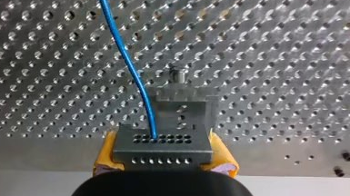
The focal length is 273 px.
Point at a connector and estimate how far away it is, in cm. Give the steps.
Pixel: (161, 143)
Edges: (115, 134), (207, 134)
Span in pixels = 207 - 115 = 92 px
Physical span ≈ 4.0 cm
Distance from the camera = focal length · physical span / span in pixels = 273 · 4.0 / 92 = 11.9 cm
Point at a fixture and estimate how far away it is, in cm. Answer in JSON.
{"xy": [185, 105], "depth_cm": 16.1}
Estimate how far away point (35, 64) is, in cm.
28.3
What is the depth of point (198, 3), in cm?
23.9
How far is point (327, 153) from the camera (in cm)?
33.9
